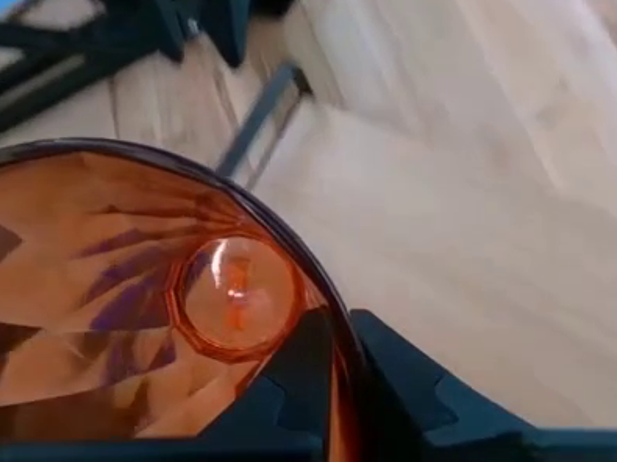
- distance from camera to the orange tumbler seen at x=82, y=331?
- About 12.8 cm
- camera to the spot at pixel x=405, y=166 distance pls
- About 27.0 cm
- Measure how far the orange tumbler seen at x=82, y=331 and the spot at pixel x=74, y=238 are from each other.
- About 2.5 cm
